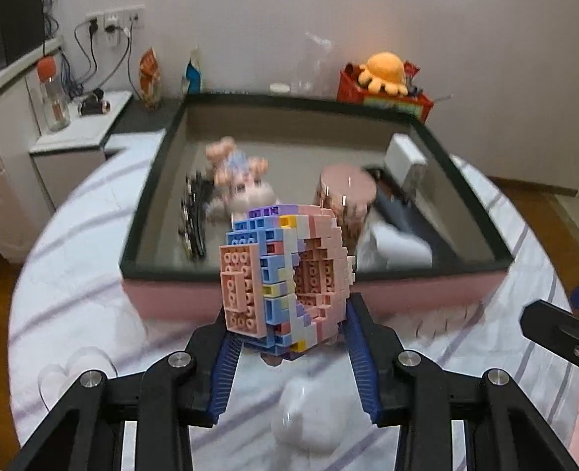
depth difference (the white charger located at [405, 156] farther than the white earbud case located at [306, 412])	154 mm.
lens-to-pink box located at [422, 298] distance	208 mm.
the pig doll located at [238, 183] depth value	235 mm.
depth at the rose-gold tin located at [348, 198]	216 mm.
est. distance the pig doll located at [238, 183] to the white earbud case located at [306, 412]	170 mm.
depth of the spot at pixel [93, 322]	176 mm.
